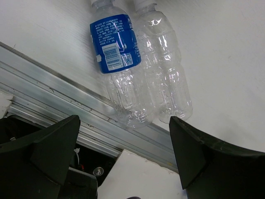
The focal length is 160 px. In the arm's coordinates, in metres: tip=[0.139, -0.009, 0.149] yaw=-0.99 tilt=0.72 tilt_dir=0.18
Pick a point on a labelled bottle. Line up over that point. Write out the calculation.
Labelled bottle: at (117, 62)
Going straight down, the gripper lands at: (100, 92)
Error right in the image: about 0.016 m
Error up in the image: about 0.050 m
Image right, in the arm's axes = (cos(yaw), sin(yaw)) = (cos(-0.99), sin(-0.99)) = (0.549, -0.836)
Image up, in the arm's axes = (-sin(yaw), cos(yaw)) = (0.836, 0.549)
Move = error right * image right + error up * image up = 0.016 * (0.549, -0.836) + 0.050 * (0.836, 0.549) = (0.051, 0.014) m
Target = tip + move = (0.139, -0.009) + (0.051, 0.014) = (0.190, 0.005) m
Length of the move = sqrt(0.051^2 + 0.014^2) = 0.053 m
Lined up before the move (within 0.02 m)? 0.053 >= 0.02, so no
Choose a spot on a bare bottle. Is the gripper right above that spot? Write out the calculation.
Bare bottle: at (167, 74)
Going straight down, the gripper lands at: (100, 92)
Error right in the image: about 0.104 m
Error up in the image: about 0.031 m
Image right, in the arm's axes = (cos(yaw), sin(yaw)) = (cos(-0.99), sin(-0.99)) = (0.549, -0.836)
Image up, in the arm's axes = (-sin(yaw), cos(yaw)) = (0.836, 0.549)
Move = error right * image right + error up * image up = 0.104 * (0.549, -0.836) + 0.031 * (0.836, 0.549) = (0.083, -0.070) m
Target = tip + move = (0.139, -0.009) + (0.083, -0.070) = (0.222, -0.079) m
Length of the move = sqrt(0.083^2 + (-0.070)^2) = 0.109 m
Lined up (within 0.02 m)? 0.109 >= 0.02, so no
